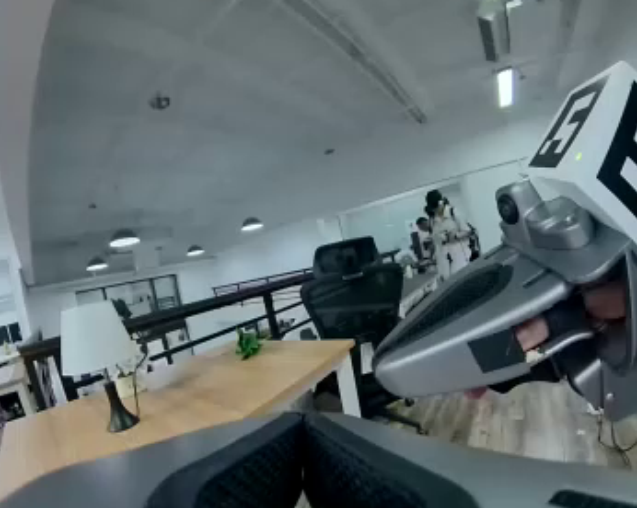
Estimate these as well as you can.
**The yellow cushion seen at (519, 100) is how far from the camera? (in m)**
I can't answer that: there isn't a yellow cushion in the photo.

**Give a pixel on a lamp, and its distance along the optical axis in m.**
(104, 357), 0.57 meters

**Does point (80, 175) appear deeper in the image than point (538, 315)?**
yes

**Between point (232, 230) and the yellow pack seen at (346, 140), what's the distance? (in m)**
This photo doesn't show any yellow pack.

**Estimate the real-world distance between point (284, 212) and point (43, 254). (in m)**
Around 6.19 meters, point to point.

